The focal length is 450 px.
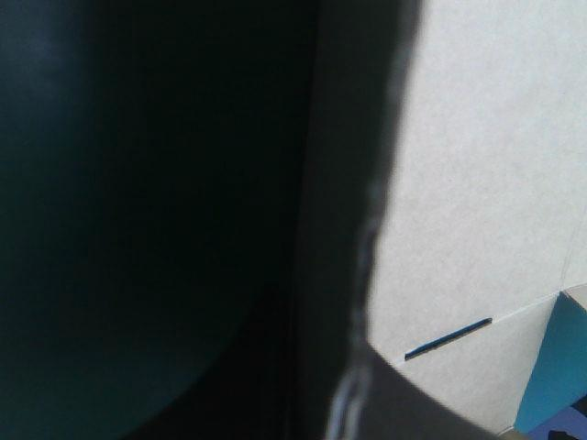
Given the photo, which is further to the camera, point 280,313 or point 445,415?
point 280,313

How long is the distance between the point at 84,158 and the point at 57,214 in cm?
1.4

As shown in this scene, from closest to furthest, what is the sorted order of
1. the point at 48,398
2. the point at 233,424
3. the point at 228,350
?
the point at 233,424
the point at 228,350
the point at 48,398

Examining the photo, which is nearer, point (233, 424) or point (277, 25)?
point (233, 424)

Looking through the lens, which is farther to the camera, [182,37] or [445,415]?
[182,37]

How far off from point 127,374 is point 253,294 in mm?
41

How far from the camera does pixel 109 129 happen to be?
0.334 feet

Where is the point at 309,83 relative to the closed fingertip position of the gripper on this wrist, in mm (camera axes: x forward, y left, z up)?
(3, -4, 62)

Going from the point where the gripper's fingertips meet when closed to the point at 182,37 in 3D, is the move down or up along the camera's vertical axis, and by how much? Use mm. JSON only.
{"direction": "up", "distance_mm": 68}

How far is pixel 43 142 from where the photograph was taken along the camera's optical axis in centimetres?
9.6

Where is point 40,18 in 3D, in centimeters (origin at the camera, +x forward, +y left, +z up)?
(8.8, 4.8, 3.5)

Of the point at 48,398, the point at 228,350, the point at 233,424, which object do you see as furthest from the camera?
the point at 48,398

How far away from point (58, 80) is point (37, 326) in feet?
0.19

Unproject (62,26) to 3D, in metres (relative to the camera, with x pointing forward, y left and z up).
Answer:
(0.090, 0.045, 0.034)

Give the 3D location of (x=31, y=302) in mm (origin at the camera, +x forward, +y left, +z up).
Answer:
(106, 60, -25)

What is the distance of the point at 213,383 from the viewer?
0.07 m

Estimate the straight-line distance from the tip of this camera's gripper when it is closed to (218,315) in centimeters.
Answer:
2.7

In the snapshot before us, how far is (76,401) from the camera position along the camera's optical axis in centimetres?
12.1

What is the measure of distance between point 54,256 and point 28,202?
0.047 feet

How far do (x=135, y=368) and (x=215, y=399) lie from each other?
0.07m

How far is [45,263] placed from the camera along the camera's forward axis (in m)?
0.10

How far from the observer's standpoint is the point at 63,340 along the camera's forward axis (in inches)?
4.46

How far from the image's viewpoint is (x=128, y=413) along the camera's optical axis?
131 mm

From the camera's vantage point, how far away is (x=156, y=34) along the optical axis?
10.0cm

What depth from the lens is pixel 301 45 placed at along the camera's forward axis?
0.12 meters
